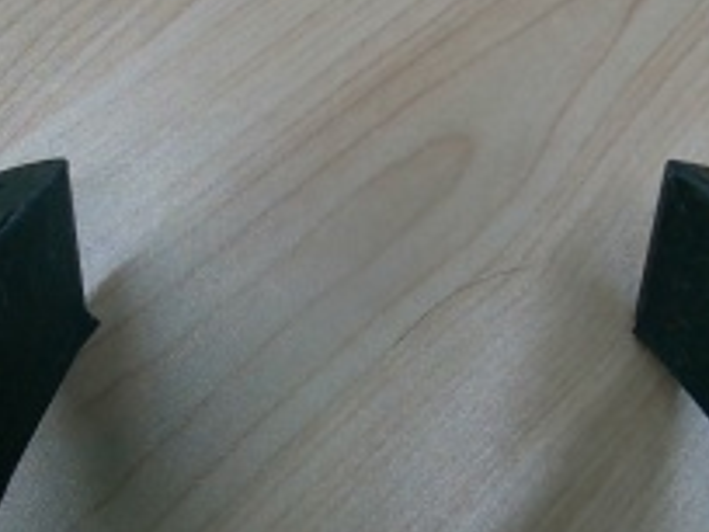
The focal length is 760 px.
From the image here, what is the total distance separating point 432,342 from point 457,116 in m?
0.037

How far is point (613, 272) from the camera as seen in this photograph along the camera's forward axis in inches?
4.31

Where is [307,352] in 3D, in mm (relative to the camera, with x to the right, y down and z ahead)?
(-6, 12, 102)

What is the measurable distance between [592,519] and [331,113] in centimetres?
6.7

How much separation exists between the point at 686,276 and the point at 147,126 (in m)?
0.077

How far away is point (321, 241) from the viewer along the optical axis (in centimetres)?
10.8

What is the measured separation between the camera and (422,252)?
0.357 feet

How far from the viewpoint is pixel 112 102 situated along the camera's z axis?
0.115 meters

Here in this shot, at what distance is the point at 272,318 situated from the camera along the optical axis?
0.104 meters

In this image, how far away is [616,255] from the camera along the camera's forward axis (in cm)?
11.1

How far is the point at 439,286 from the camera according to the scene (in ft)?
0.351

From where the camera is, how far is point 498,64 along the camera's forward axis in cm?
12.2

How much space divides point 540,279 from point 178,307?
51 mm

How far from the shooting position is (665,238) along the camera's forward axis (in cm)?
8.7

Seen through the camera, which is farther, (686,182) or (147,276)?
(147,276)

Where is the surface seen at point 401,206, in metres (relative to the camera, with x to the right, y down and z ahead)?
(0.007, -0.009, 0.111)

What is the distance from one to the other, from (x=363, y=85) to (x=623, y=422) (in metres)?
0.062

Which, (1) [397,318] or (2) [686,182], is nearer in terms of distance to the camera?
(2) [686,182]

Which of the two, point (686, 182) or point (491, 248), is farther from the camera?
point (491, 248)

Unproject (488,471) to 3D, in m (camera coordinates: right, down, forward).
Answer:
(0.017, 0.026, 0.098)

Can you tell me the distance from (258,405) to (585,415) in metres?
0.043
